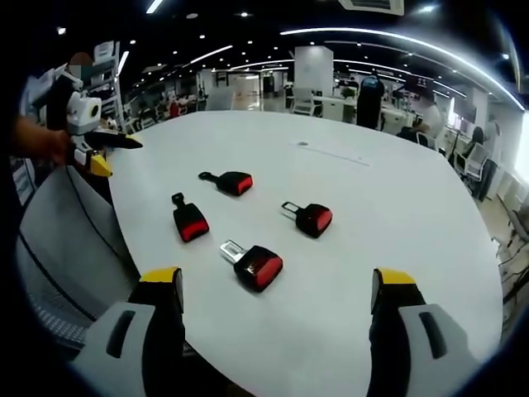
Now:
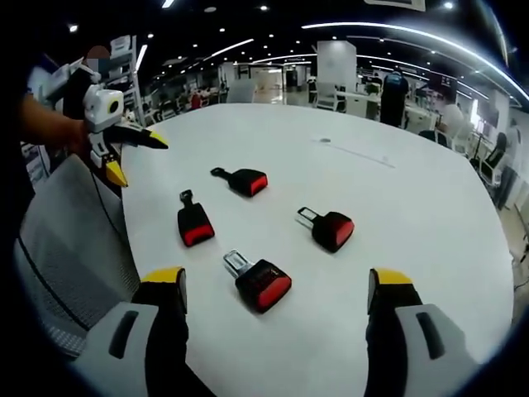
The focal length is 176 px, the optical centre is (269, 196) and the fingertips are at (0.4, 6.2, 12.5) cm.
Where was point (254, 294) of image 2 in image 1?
[251, 276]
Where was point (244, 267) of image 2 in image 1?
[240, 253]
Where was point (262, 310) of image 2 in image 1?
[259, 289]
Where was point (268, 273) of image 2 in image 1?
[261, 256]
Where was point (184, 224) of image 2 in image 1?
[180, 222]
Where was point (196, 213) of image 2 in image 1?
[190, 212]
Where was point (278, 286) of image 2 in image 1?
[271, 267]
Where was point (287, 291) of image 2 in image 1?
[280, 270]
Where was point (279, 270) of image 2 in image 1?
[272, 253]
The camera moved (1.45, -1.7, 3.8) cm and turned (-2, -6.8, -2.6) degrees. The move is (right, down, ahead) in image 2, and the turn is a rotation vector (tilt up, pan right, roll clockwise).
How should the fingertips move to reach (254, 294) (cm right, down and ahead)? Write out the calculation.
In image 1: (251, 276)
Lens distortion: too large to triangulate
Depth: about 16.4 cm
Right of the camera: about -1.6 cm
Down from the camera: about 10.4 cm
From the fingertips = (right, down, depth) - fingertips = (-1.6, 10.4, 16.4) - (0.4, 6.2, 12.5) = (-2.0, 4.2, 3.9) cm
If I closed now, would that point be between the fingertips? no
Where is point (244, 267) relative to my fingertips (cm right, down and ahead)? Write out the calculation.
In image 1: (240, 253)
Lens distortion: too large to triangulate
Depth: about 21.6 cm
Right of the camera: about -3.4 cm
Down from the camera: about 9.4 cm
From the fingertips = (right, down, depth) - fingertips = (-3.4, 9.4, 21.6) - (0.4, 6.2, 12.5) = (-3.8, 3.2, 9.1) cm
If I closed now, would that point be between the fingertips? no
